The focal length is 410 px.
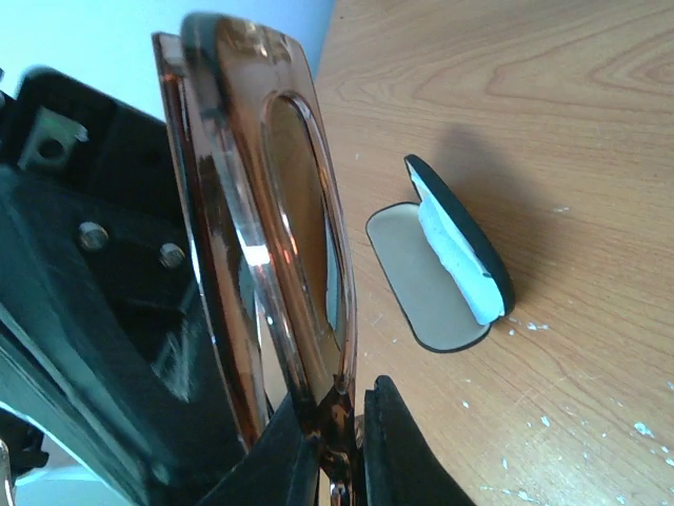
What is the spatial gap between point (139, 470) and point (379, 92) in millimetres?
496

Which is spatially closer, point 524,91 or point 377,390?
point 377,390

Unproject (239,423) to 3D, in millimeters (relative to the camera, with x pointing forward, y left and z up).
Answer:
(80, 19, -34)

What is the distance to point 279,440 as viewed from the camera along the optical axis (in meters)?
0.06

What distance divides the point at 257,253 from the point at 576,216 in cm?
25.6

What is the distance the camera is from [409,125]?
43.7 cm

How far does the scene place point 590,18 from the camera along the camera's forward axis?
269 millimetres

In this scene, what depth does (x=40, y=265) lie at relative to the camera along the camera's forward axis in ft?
0.28

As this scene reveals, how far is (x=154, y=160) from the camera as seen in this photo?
12.7 cm

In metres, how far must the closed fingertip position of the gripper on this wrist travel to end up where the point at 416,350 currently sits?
0.30

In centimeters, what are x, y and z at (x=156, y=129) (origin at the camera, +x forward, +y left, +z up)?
(12.6, 5.6, 3.8)

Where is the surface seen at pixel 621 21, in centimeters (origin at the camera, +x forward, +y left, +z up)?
(25.1, -17.5, 14.1)

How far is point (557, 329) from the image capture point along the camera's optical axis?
0.26m

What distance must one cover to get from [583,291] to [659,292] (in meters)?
0.04

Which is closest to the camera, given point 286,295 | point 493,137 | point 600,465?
point 286,295

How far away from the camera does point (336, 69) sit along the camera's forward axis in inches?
24.74

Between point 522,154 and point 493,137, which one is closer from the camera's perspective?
point 522,154

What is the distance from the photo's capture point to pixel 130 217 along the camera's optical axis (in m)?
0.11

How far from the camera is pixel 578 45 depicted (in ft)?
0.90

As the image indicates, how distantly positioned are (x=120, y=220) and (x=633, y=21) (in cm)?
30.1

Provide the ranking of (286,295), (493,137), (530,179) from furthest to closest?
(493,137) > (530,179) > (286,295)

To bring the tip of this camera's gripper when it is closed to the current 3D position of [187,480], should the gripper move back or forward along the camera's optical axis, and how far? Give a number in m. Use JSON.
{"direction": "back", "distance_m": 0.024}

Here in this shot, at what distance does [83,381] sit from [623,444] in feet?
0.85

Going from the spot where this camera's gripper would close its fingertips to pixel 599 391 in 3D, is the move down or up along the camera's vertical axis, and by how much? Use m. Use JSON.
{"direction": "down", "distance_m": 0.048}

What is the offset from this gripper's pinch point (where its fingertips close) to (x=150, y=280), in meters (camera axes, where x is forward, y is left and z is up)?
(0.013, 0.051, 0.025)

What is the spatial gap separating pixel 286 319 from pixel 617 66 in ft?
0.93

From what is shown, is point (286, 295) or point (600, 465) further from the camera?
point (600, 465)
